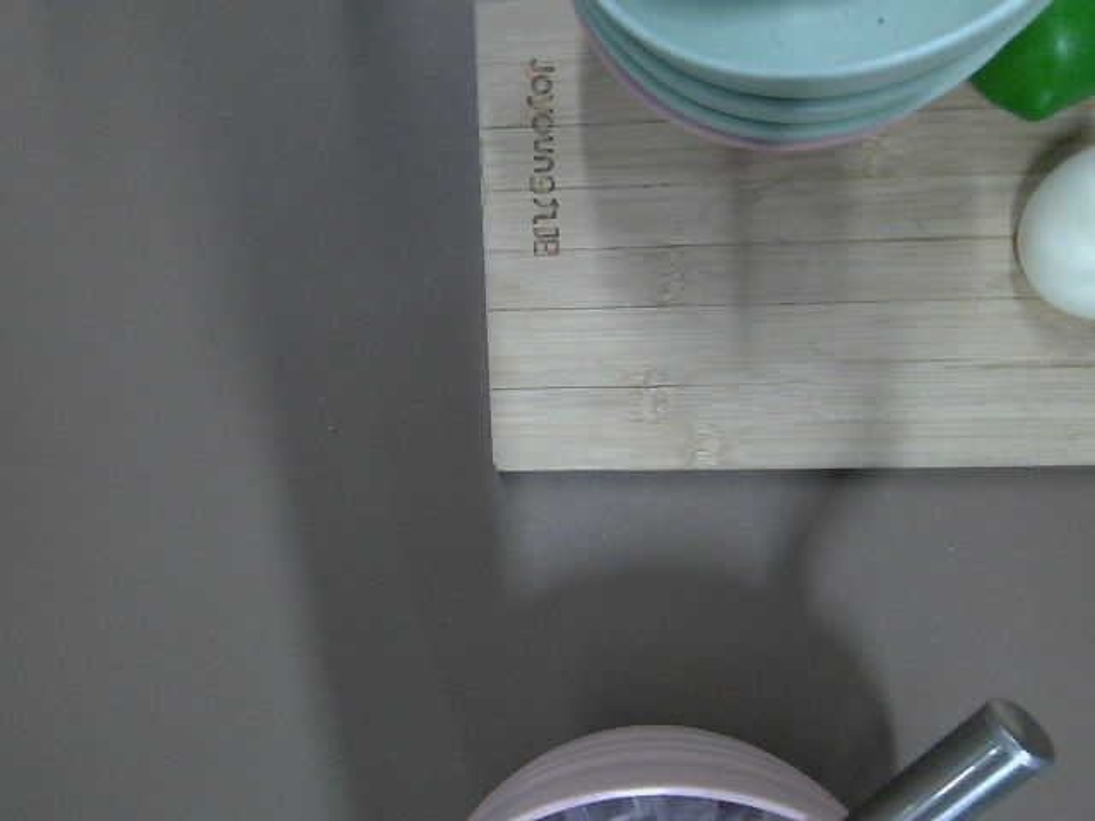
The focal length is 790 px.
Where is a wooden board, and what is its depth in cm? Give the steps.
Position in the image: (739, 308)
Edge pixels: (485, 235), (1012, 235)
Apparent span = 1012 − 485 = 527 px
Actual span ≈ 19.4 cm
Distance = focal length × actual span / apparent span = 790 × 19.4 / 527 = 29.1 cm
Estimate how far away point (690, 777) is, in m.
0.252
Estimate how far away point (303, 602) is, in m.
0.346
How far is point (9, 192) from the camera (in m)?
0.327
